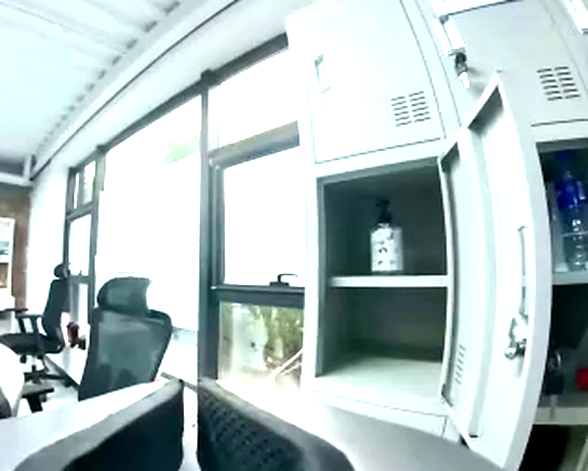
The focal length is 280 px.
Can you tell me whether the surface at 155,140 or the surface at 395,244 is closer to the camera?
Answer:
surface at 395,244
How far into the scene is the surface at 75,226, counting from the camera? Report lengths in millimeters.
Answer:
2791
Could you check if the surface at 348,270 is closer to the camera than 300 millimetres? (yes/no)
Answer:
No
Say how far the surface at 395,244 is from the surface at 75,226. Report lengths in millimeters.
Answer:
3618
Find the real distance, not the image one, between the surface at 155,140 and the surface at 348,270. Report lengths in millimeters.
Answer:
2247
